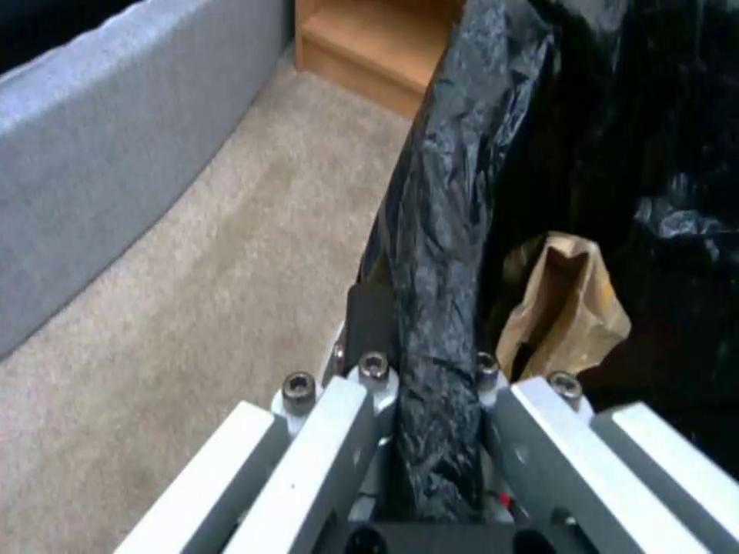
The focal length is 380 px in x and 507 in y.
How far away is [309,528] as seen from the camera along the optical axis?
62mm

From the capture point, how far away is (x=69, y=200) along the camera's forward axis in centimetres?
39.7

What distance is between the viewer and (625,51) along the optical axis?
154mm

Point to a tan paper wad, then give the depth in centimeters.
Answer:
[566, 303], 21.3 centimeters

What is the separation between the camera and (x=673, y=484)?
0.07 m

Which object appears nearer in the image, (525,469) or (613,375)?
(525,469)

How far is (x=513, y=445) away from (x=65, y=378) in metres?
0.49

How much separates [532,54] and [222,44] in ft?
1.74

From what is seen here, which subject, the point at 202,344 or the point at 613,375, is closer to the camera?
the point at 613,375

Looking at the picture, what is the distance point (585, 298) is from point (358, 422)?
17.6 centimetres

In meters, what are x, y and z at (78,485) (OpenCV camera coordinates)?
(-0.284, 0.155, 0.361)

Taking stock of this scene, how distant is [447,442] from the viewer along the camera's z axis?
3.41 inches

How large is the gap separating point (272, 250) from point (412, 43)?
429mm

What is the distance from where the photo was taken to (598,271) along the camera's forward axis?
0.20 metres

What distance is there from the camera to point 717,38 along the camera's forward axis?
0.492ft

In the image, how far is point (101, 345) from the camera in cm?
42.9

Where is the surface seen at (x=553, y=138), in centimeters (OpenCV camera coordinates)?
(8.3, -4.6, 16.9)

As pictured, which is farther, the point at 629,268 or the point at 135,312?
the point at 135,312
